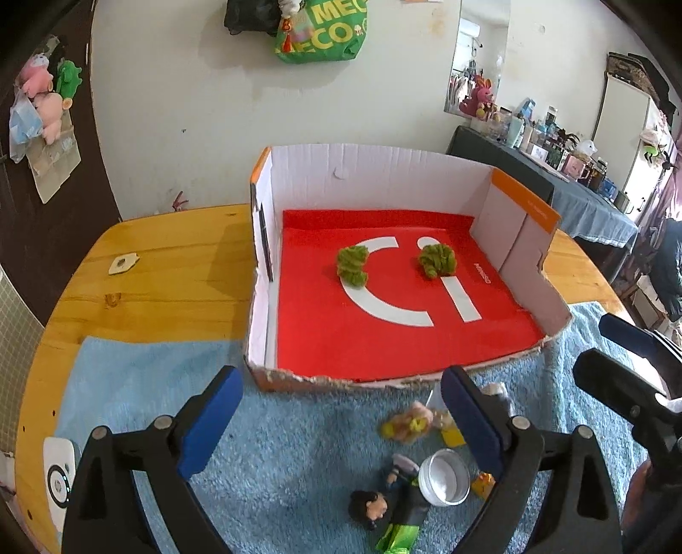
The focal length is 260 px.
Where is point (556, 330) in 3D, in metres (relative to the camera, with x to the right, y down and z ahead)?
(0.211, 0.035, 0.192)

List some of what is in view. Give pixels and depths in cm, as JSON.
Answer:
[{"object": "blue towel", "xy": [149, 375], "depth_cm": 16.7}, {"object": "open cardboard box", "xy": [384, 171], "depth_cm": 27.1}, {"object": "wooden table", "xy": [171, 277], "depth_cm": 25.3}, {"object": "red sheet", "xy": [341, 337], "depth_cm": 21.0}]

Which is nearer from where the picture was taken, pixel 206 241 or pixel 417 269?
pixel 417 269

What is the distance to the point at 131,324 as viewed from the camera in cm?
20.5

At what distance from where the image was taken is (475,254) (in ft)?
1.00

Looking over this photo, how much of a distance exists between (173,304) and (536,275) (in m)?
0.38

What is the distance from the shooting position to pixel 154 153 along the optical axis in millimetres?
883

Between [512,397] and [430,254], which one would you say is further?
[430,254]

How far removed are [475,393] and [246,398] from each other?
0.495 feet

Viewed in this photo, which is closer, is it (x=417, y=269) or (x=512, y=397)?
(x=512, y=397)

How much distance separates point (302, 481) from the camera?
13.4cm

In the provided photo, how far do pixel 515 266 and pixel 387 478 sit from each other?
0.26 m

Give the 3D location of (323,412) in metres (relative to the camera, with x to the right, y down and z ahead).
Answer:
(-0.013, 0.081, 0.167)

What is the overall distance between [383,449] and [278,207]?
26.1 cm

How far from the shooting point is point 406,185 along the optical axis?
0.28m

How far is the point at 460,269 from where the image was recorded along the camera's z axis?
28.1 centimetres

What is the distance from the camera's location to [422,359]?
0.643ft

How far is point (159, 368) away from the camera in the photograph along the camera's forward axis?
0.17 meters
